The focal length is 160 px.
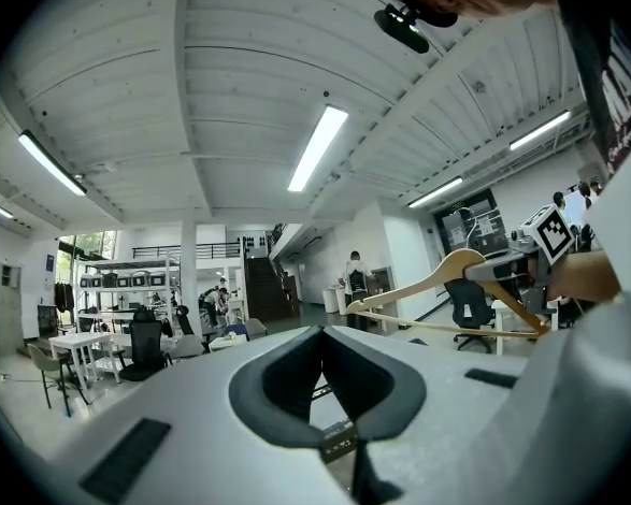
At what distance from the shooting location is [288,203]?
309.6 centimetres

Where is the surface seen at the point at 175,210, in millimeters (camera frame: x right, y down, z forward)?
(-2549, -765, 2374)

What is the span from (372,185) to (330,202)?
907 mm

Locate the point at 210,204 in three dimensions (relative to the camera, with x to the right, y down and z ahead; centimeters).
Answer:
(-177.7, -80.3, 240.0)

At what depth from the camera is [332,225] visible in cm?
461.3

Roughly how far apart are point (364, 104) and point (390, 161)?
3.762 ft

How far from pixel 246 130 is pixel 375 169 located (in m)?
1.931

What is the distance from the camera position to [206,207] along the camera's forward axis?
2308mm

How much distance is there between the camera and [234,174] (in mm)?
1989

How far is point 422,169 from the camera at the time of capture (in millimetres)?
2359

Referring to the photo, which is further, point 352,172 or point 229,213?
point 229,213

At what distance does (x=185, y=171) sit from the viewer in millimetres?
1648

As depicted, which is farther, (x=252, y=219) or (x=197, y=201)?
(x=252, y=219)

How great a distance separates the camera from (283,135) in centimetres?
152.4

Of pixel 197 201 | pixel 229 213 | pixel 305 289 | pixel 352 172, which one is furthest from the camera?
pixel 305 289

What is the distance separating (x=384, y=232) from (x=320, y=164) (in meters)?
1.874

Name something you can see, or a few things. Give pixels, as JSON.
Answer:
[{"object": "hanger", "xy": [444, 277]}]

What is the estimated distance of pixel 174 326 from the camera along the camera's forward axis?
1841 millimetres
